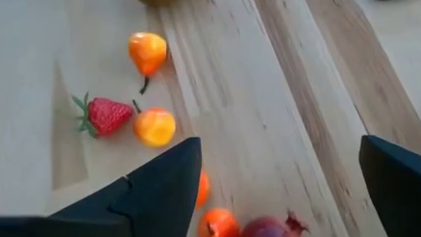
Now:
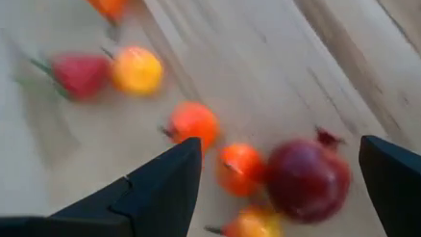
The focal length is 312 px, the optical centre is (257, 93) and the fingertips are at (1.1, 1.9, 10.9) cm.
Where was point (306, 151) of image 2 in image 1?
[275, 230]
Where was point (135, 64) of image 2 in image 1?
[154, 118]
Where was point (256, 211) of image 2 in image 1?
out of view
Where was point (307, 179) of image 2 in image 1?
out of view
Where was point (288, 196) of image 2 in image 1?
out of view
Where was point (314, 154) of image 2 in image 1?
[281, 234]
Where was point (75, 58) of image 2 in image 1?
[109, 104]
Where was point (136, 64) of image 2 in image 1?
[155, 118]
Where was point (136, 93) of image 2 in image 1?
[149, 144]
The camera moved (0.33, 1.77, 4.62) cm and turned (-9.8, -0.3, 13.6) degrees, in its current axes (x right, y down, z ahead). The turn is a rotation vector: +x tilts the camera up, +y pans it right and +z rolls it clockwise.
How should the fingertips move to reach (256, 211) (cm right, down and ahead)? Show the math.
Match in image 1: out of view, so can't triangulate
Estimated depth ≈ 18.0 cm
Right of the camera = (x - centre x) · depth / focal length = (256 - 257) · 18.0 / 312 = -0.1 cm
Down from the camera = (y - centre y) · depth / focal length = (211 - 93) · 18.0 / 312 = 6.8 cm
From the fingertips = (right, down, depth) - fingertips = (-0.1, 6.8, 18.0) - (1.1, 1.9, 10.9) = (-1.2, 4.9, 7.1) cm
Between the fingers? no
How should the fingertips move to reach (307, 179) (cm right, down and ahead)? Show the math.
Match in image 1: out of view, so can't triangulate
Estimated depth ≈ 15.9 cm
Right of the camera = (x - centre x) · depth / focal length = (307 - 257) · 15.9 / 312 = 2.5 cm
Down from the camera = (y - centre y) · depth / focal length = (179 - 93) · 15.9 / 312 = 4.4 cm
From the fingertips = (right, down, depth) - fingertips = (2.5, 4.4, 15.9) - (1.1, 1.9, 10.9) = (1.4, 2.5, 5.0) cm
Between the fingers? no
